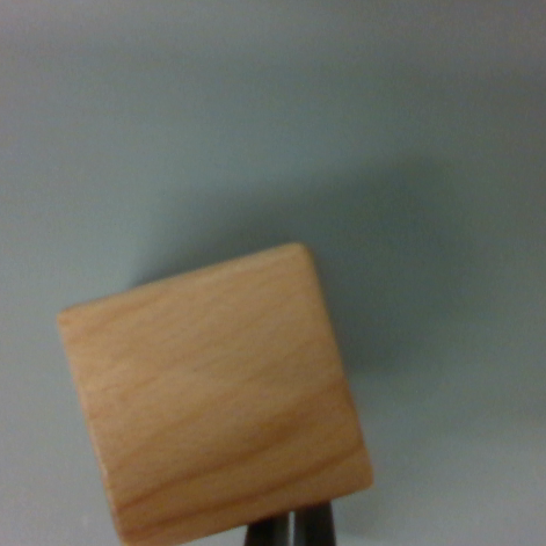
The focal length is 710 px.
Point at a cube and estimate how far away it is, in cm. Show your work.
Position in the image: (213, 395)
Opposite edges: (91, 434), (340, 362)
Apparent span = √((340 − 91)² + (434 − 362)²) = 259 px
True span ≈ 4.3 cm
Depth = focal length × true span ÷ apparent span = 710 × 4.3 ÷ 259 = 11.8 cm
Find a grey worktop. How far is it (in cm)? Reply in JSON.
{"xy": [474, 129], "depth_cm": 15.9}
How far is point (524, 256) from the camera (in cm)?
16.1
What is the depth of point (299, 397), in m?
0.116
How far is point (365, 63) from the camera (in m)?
0.158
